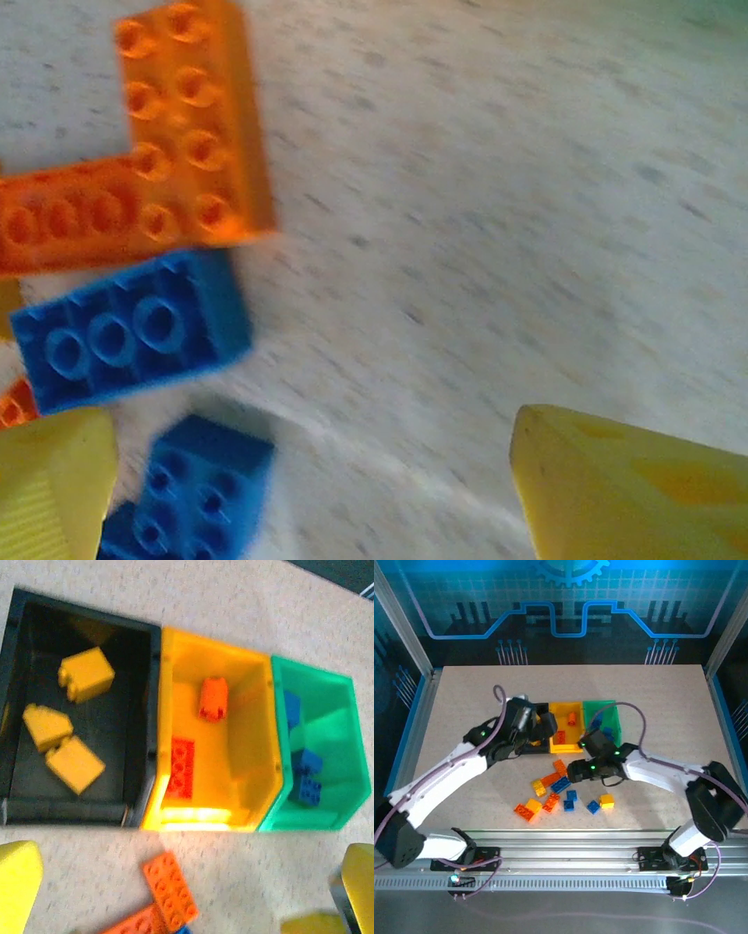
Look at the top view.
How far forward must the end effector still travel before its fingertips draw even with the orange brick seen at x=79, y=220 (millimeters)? 79 millimeters.
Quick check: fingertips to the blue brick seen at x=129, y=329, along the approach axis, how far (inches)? Looks like 2.0 inches.
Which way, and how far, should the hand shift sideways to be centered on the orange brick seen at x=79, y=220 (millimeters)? Roughly 69 millimeters to the left for the orange brick seen at x=79, y=220.
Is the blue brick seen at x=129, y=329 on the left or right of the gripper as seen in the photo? Looks like left.
